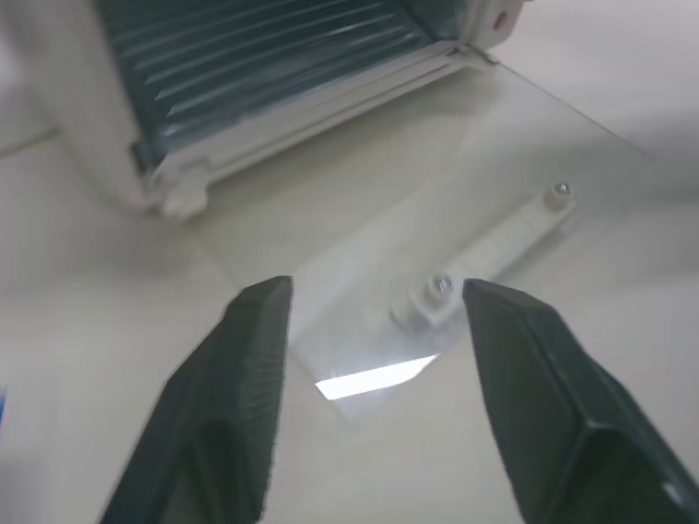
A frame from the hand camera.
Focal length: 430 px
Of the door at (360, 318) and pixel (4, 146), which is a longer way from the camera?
Pixel (4, 146).
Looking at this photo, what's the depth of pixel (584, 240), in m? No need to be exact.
0.24 m.
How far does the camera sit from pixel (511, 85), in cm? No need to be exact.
32 cm.
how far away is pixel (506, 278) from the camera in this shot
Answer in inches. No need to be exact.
9 in.
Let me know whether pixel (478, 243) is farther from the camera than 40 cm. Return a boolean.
False
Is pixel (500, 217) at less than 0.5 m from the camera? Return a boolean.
True
